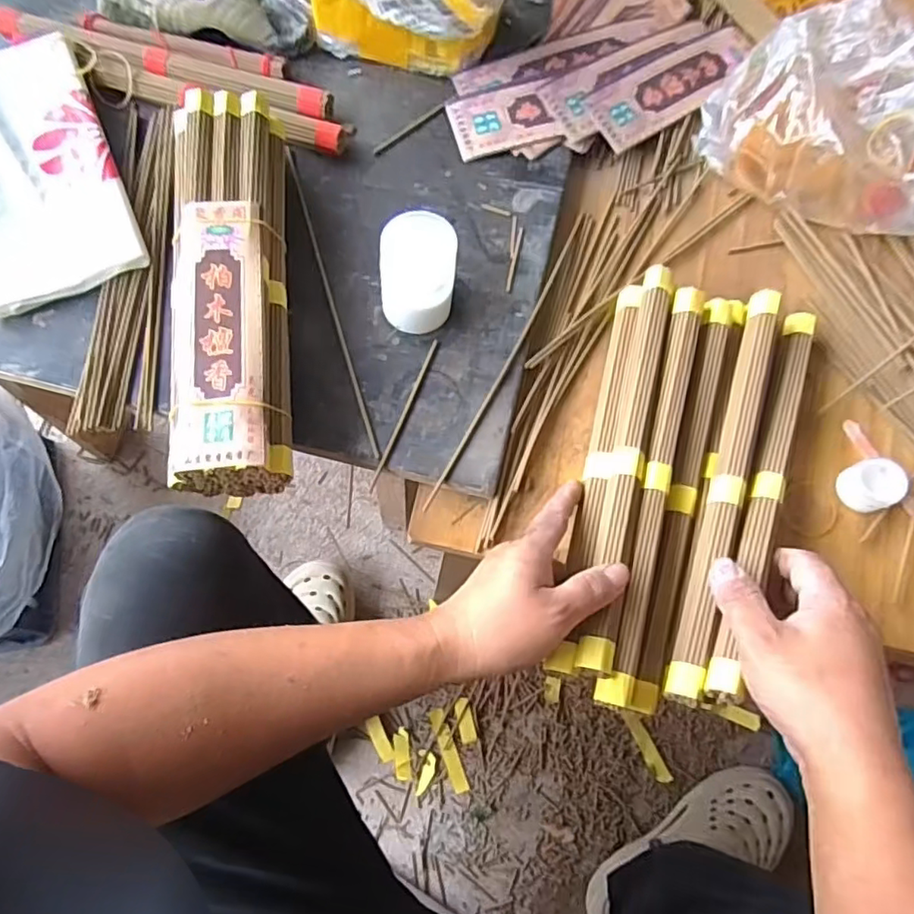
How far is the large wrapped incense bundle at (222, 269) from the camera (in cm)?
44.5
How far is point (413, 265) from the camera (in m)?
0.414
